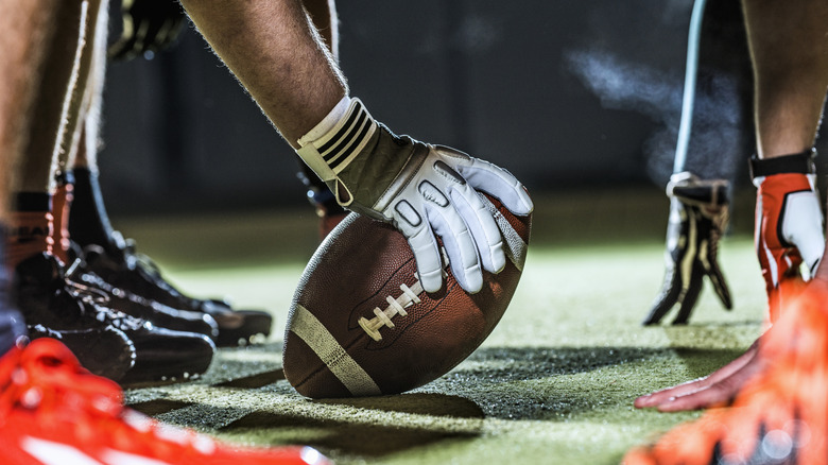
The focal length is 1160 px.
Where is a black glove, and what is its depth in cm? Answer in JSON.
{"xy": [692, 245], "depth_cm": 156.3}
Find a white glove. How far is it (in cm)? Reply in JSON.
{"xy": [416, 192], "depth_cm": 110.3}
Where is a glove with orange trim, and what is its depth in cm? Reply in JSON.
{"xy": [787, 220], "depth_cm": 125.7}
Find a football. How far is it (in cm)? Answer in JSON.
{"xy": [389, 311], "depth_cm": 111.6}
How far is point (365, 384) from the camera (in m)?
1.13
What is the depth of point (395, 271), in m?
1.12
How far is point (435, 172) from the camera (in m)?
1.11
